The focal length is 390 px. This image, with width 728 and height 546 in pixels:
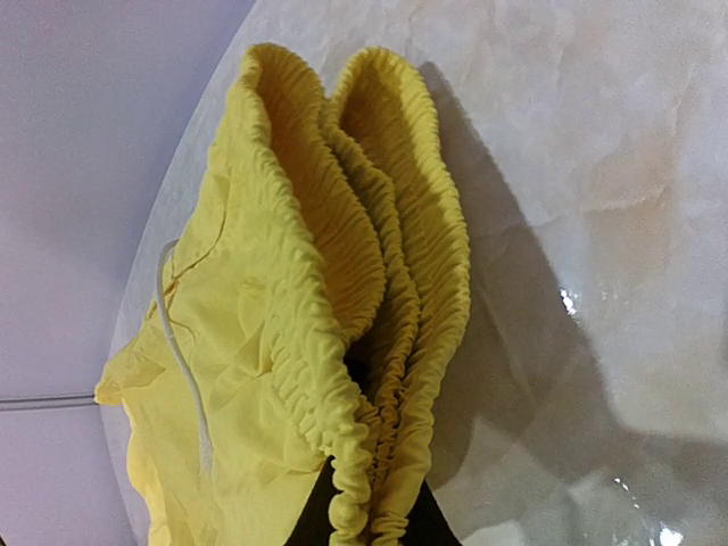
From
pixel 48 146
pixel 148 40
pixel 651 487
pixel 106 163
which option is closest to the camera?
pixel 651 487

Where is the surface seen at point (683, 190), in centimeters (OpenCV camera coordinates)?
(8.8, -2.3, 8.1)

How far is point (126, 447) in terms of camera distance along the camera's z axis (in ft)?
1.747

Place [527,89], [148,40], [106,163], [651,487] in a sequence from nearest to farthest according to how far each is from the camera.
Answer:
[651,487] < [527,89] < [148,40] < [106,163]

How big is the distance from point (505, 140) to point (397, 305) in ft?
0.219

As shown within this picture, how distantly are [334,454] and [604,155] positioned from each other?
0.109 metres

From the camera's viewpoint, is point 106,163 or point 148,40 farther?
point 106,163

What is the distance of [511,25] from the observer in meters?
0.117

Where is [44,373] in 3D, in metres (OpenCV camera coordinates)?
(-0.684, 0.217, 0.610)

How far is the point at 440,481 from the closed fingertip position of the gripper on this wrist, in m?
0.055

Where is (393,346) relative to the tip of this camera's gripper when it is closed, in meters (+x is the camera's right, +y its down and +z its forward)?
(0.006, -0.032, 0.013)

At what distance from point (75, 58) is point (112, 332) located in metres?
0.521

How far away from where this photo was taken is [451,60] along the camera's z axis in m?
0.135

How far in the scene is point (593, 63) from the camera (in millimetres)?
98

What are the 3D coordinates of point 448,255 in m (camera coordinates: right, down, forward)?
(0.025, -0.005, 0.114)

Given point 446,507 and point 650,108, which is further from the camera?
point 446,507

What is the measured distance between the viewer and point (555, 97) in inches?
4.24

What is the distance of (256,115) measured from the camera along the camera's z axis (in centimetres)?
11.3

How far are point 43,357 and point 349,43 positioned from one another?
0.789m

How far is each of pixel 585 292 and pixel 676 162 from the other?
4.8 centimetres

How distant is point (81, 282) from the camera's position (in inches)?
18.20

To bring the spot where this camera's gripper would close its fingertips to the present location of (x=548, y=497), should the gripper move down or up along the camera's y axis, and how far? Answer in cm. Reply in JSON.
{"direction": "down", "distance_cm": 2.2}

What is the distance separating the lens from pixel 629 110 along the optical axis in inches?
3.59

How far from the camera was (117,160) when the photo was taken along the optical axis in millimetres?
342

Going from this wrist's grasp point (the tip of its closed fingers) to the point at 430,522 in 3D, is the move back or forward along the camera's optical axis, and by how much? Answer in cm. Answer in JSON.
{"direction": "back", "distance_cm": 3.2}

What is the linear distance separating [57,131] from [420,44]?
34.8 centimetres
